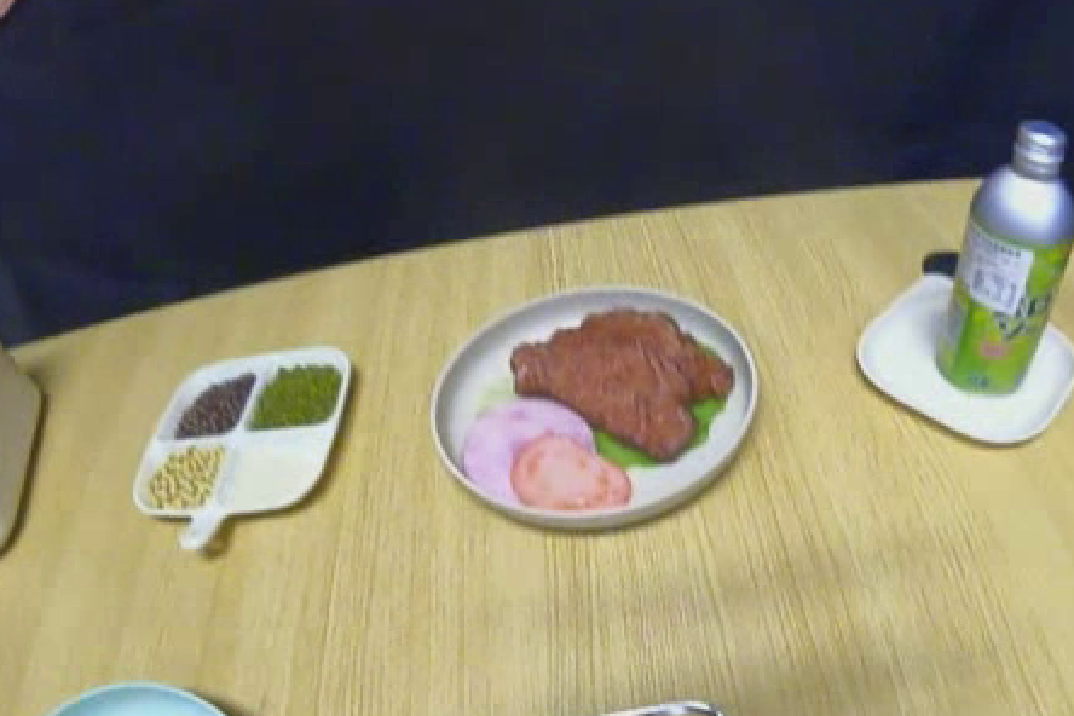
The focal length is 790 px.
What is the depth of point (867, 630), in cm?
37.8
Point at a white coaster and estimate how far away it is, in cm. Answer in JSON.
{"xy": [901, 337], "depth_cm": 51.9}
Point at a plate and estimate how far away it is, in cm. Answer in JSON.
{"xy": [663, 482], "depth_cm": 46.0}
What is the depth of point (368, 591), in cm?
44.1
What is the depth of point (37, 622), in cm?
44.9
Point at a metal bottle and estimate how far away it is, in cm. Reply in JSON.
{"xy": [1019, 240], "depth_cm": 37.1}
